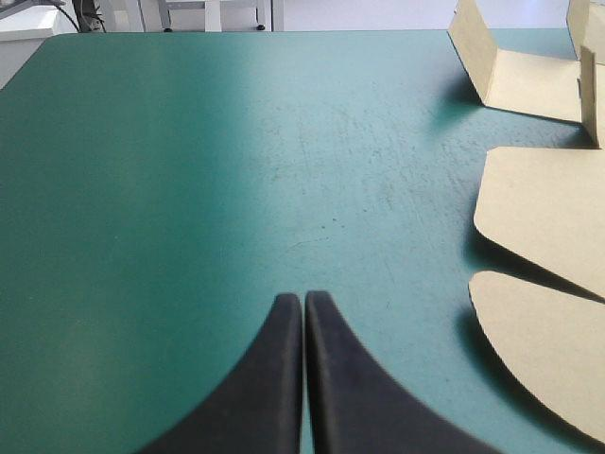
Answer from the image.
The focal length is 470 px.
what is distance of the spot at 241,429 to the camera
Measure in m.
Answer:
0.064 metres
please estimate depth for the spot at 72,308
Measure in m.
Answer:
0.329 metres
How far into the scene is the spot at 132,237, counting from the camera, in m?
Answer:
0.383 metres
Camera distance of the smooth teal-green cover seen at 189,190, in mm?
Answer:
431 millimetres
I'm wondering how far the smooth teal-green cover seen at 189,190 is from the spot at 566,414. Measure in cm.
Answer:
32.9 centimetres
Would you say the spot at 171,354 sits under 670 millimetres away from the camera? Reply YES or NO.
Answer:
YES
